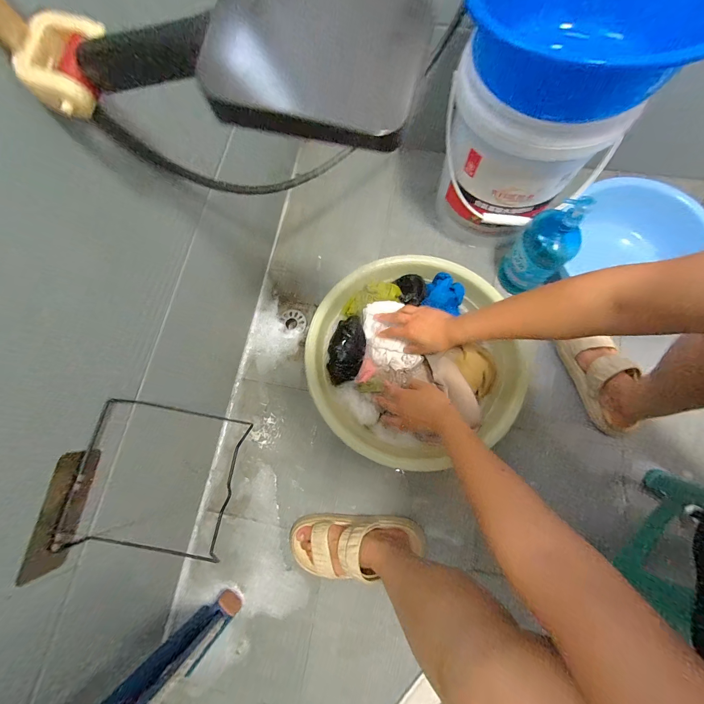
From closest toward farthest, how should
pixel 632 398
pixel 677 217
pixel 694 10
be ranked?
pixel 694 10 < pixel 632 398 < pixel 677 217

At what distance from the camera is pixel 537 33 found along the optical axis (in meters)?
0.514

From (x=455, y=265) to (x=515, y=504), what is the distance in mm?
443

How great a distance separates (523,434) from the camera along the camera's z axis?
72.2cm

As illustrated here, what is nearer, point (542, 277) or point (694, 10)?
point (694, 10)

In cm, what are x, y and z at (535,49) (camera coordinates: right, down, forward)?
(31.5, -51.8, 52.8)

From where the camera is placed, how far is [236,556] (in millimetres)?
629

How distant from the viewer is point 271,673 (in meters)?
0.574

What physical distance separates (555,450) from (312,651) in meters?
0.650

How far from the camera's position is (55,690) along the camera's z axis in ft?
1.419

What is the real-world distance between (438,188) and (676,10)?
423 millimetres

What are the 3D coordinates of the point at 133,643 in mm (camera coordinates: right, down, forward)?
(-373, 497, 524)

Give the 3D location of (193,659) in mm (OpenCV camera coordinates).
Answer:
(-246, 476, 477)

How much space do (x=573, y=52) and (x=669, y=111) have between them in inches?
14.49

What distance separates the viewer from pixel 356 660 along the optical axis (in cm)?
58.7

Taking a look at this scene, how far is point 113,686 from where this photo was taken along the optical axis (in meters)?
0.450

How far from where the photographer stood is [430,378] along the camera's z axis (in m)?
0.590

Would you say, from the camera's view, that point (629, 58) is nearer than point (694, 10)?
No

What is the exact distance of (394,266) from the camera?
2.057 ft

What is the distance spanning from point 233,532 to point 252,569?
0.262ft

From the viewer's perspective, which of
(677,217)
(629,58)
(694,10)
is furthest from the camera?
(677,217)

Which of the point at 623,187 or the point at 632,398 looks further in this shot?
the point at 623,187

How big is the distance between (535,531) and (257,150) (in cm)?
82.7
